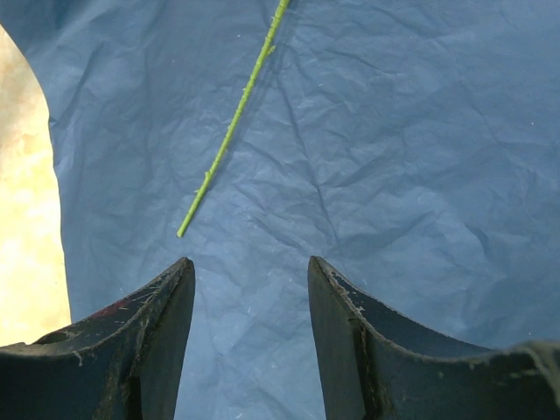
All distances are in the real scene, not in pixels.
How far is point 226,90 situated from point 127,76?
121 millimetres

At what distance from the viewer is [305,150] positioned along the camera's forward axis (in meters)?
0.31

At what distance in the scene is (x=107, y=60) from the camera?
1.317 feet

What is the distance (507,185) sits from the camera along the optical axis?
0.847ft

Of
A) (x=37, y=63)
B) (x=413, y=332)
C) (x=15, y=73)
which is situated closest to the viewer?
(x=413, y=332)

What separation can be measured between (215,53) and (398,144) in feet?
0.64

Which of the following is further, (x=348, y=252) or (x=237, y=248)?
(x=237, y=248)

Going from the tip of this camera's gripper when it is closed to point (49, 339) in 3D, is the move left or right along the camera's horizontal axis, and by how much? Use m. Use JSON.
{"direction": "left", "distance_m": 0.033}

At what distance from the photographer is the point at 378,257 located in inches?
10.84

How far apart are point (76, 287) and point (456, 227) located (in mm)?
344

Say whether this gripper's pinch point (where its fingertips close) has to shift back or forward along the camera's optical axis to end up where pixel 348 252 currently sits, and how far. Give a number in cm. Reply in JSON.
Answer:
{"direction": "forward", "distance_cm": 13.6}

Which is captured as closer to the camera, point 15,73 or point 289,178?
point 289,178

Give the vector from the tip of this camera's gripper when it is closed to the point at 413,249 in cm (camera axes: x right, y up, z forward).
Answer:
(10.4, -0.6, 11.9)

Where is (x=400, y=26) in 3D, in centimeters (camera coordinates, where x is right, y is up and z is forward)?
(9.7, 14.8, 30.9)

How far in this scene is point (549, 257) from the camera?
240 millimetres

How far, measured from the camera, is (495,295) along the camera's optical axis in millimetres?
243

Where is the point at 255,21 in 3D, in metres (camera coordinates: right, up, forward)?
(-0.024, 0.177, 0.354)

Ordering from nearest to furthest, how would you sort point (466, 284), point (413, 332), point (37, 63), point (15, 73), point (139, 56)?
point (413, 332) → point (466, 284) → point (139, 56) → point (37, 63) → point (15, 73)

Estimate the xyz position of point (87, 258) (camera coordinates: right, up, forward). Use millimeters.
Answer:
(-191, -48, 365)

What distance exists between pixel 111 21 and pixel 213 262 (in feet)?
0.97

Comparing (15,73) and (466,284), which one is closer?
(466,284)

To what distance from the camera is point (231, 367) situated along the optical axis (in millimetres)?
299

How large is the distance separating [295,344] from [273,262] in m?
0.07

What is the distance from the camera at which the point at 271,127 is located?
32.8cm

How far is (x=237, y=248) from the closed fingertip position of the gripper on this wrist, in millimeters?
172

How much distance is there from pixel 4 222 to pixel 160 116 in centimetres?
22.8

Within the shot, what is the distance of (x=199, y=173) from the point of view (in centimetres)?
34.2
